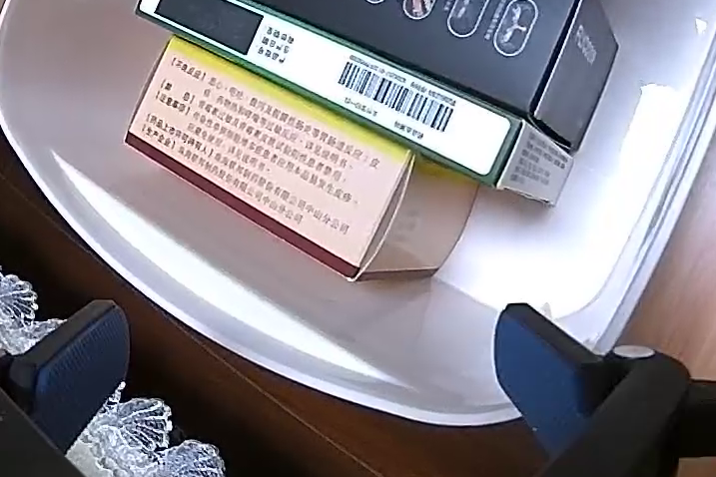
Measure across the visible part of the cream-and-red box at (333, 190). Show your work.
Actual size ≈ 12.2 cm
Edges: (142, 95), (452, 250)
Size in the image = sqrt((452 - 142)^2 + (250 - 95)^2) = 347 px
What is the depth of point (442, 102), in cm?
19.7
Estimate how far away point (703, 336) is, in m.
0.231
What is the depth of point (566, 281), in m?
0.254
